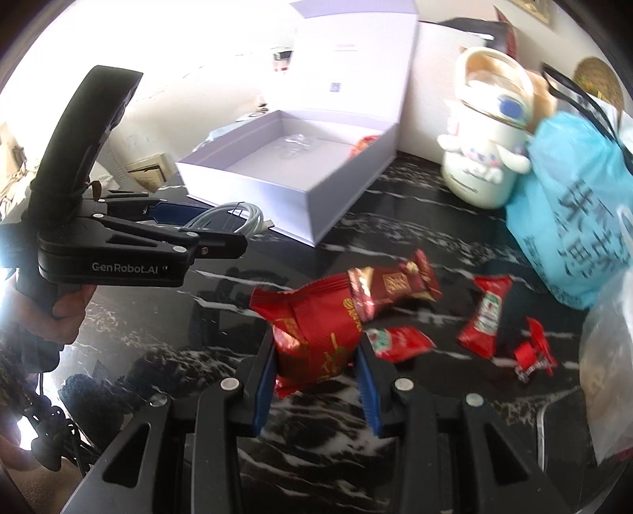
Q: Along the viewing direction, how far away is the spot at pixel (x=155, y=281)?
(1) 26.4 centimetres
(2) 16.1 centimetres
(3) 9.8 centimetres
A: 3
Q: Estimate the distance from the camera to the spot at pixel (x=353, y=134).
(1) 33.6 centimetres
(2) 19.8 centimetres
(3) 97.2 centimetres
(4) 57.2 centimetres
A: 1
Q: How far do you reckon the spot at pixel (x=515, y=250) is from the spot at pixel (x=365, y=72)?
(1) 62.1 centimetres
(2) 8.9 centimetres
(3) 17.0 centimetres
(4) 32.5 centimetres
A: 4
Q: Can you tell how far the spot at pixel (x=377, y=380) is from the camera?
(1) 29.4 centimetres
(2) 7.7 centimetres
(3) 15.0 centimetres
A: 2
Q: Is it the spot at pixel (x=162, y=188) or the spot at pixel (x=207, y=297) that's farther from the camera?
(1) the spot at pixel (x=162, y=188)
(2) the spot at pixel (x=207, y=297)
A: 1
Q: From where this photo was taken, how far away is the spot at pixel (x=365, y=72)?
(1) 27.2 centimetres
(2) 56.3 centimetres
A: 1
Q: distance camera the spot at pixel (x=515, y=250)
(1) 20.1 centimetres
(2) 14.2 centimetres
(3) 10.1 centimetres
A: 1
